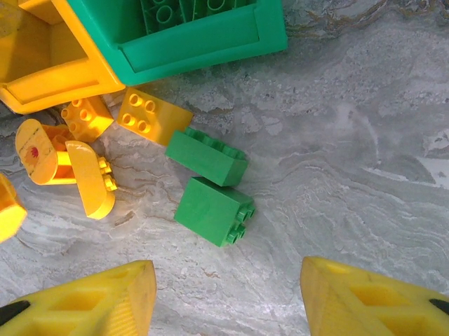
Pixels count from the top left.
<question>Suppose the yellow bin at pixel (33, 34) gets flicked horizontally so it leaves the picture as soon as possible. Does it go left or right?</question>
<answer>left</answer>
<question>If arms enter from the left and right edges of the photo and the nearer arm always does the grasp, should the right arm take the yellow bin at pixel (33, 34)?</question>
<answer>no</answer>
